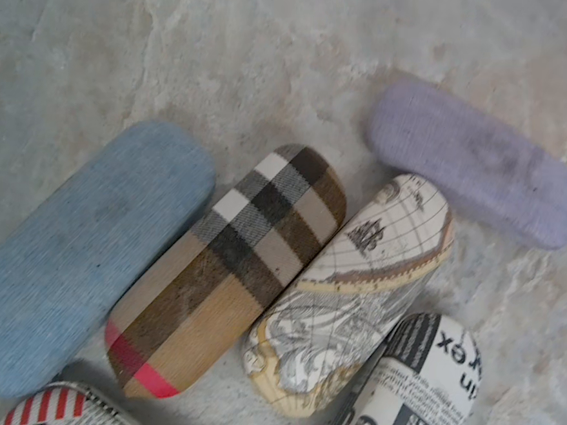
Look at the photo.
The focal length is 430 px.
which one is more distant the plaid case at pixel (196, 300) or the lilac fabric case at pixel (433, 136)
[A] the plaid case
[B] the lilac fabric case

[B]

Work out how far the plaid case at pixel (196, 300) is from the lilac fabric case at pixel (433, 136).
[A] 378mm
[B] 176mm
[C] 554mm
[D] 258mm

[B]

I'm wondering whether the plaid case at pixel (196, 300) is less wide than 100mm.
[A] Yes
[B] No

[A]

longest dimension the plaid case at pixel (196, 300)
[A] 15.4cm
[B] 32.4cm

[A]

